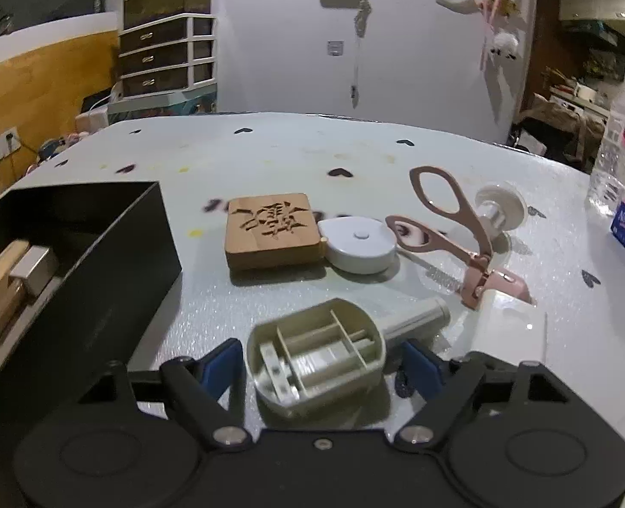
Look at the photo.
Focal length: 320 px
What's the distance to the carved wooden square seen at (x=272, y=229) from the camera position (cm)? Round it. 22
How far from the camera would you say the spot at (x=181, y=48) is (cm)? Round it. 83
Can the camera see the box right now? True or false? True
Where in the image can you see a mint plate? Not in the image
